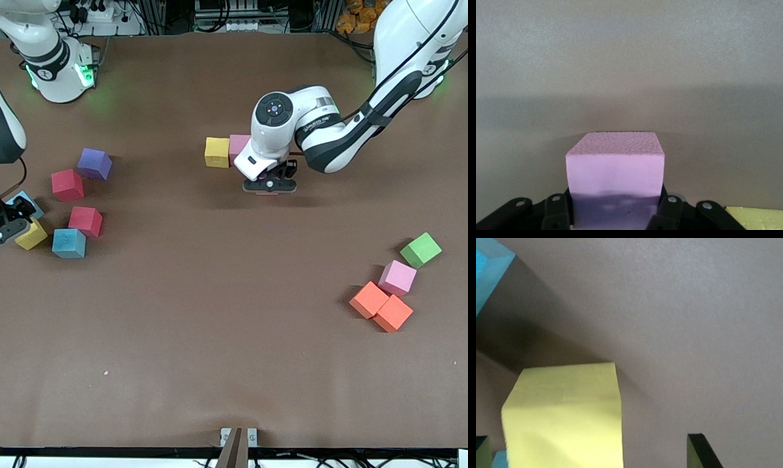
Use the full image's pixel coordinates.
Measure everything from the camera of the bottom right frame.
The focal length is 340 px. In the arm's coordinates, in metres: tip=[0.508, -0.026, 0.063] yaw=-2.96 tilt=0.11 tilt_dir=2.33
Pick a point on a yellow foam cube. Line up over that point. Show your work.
Yellow foam cube: pixel (564, 431)
Where the gripper would land: (589, 430)
Error right in the picture ≈ -0.012 m
Error up in the picture ≈ 0.000 m
Picture right, in the arm's axes = (cos(yaw), sin(yaw)) = (cos(-2.96), sin(-2.96)) = (-0.984, -0.181)
Picture up, in the arm's axes = (-sin(yaw), cos(yaw)) = (0.181, -0.984)
Move = error right × picture right + error up × picture up = -0.012 × (-0.984, -0.181) + 0.000 × (0.181, -0.984) = (0.012, 0.002) m
New position = tip + move = (0.508, -0.026) + (0.012, 0.002) = (0.520, -0.024) m
Length of the move = √(0.012² + 0.002²) = 0.012 m
Lined up to begin with (within 0.02 m)? 0.012 < 0.02, so yes
